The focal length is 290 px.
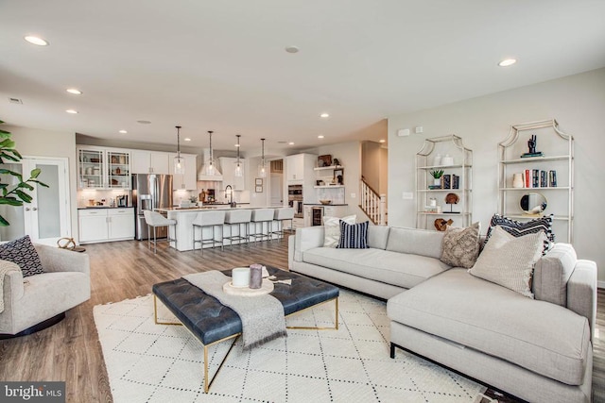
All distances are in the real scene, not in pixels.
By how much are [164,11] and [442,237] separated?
137 inches

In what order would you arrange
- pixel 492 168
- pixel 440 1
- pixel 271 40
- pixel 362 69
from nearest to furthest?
pixel 440 1 → pixel 271 40 → pixel 362 69 → pixel 492 168

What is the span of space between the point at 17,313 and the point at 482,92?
5950 millimetres

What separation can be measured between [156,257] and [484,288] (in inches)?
216

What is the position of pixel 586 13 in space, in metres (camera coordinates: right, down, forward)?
(2.37, -1.57, 2.44)

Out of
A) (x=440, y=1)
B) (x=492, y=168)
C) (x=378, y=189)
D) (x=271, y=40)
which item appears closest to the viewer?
(x=440, y=1)

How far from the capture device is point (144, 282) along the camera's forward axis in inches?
160

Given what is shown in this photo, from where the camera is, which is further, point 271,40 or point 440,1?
point 271,40

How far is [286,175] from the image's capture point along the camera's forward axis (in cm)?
984

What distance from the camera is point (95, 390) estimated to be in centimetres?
185

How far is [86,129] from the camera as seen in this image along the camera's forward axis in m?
6.61

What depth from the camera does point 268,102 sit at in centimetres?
471

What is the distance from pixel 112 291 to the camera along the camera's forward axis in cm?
372

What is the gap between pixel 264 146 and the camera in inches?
362

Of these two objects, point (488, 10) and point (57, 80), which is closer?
point (488, 10)

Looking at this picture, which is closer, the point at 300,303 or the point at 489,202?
the point at 300,303

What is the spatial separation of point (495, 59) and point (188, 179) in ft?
26.7

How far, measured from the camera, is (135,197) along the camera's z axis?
26.0ft

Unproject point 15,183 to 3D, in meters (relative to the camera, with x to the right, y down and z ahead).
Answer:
(-6.35, -0.40, 6.48)

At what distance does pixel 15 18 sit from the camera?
239cm

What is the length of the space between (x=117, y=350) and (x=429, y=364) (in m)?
2.39

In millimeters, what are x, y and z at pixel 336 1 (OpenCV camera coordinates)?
(255, -1522, 2223)

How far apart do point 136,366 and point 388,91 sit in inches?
169
